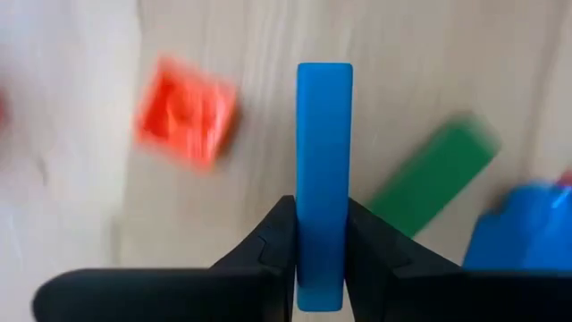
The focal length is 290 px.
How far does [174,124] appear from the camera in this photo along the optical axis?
0.112 metres

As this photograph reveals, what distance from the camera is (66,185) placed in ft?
0.436

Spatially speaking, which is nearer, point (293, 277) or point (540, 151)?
point (293, 277)

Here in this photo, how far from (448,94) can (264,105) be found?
0.089m

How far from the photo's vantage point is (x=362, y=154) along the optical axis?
0.139 m

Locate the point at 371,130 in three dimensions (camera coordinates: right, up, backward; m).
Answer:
(0.040, 0.016, -0.139)

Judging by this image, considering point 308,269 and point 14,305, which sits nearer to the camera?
point 308,269

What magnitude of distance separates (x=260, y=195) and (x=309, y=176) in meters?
0.060

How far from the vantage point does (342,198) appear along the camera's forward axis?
0.083 meters

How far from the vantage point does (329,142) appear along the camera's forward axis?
8.0cm

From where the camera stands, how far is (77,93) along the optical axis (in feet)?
0.426

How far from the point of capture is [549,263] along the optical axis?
0.117 meters

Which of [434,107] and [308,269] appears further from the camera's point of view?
[434,107]

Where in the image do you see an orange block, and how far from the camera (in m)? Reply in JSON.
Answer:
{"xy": [187, 113], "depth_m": 0.113}

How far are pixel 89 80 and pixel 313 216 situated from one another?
0.120 metres

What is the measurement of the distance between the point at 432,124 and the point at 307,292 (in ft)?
0.329

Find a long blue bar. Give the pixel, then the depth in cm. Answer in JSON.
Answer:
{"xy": [323, 161], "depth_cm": 8.1}

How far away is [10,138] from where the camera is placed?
13.0 cm

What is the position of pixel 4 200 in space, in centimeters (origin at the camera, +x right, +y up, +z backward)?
(-13.1, -1.7, -13.2)

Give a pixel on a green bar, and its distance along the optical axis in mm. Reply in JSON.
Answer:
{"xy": [433, 174], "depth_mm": 128}
